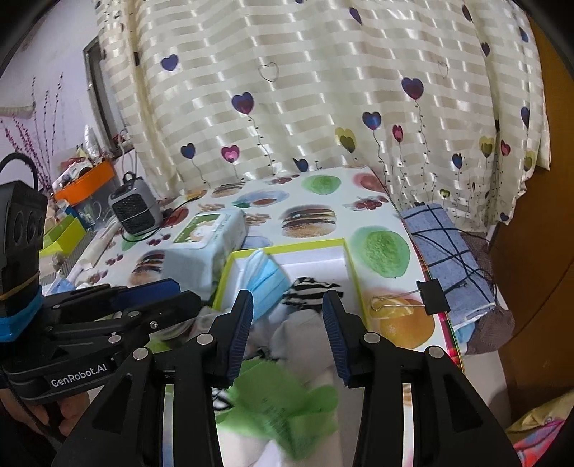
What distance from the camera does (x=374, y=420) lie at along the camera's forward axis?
0.040m

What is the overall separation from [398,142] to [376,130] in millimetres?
96

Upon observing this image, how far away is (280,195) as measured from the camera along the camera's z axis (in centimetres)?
47.0

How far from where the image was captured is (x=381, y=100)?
1.337 ft

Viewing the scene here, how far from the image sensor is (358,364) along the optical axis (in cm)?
6.8

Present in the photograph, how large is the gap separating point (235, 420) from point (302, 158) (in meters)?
0.568

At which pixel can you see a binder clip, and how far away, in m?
[430, 296], 0.211 m

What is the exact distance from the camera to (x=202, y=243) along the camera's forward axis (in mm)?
265

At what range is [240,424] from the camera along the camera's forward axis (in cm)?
10.5

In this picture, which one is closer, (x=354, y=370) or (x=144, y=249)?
(x=354, y=370)

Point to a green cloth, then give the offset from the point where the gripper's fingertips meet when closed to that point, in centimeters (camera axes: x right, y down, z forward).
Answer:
[280, 406], offset (-0.5, 7.2, -1.3)

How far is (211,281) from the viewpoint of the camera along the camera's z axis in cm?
24.7

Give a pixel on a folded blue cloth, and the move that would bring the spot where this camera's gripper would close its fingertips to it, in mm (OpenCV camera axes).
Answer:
(445,258), offset (394, 8, 313)

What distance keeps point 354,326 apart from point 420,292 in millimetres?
188

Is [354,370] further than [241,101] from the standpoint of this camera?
No

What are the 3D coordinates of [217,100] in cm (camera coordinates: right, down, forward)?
(-17.9, -37.0, 48.0)

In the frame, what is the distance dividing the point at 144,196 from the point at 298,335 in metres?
0.446

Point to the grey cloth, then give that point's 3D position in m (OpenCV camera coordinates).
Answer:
(297, 334), at (0.009, 0.069, 0.153)

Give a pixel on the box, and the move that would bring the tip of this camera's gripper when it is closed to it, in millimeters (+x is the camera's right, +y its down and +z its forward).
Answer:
(287, 249), offset (1, -25, 156)

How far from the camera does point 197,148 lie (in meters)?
0.536

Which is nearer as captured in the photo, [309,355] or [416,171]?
[309,355]

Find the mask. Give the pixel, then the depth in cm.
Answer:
(265,280), 22.6 cm

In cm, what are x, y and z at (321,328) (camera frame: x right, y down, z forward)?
(2.9, 6.9, 16.4)
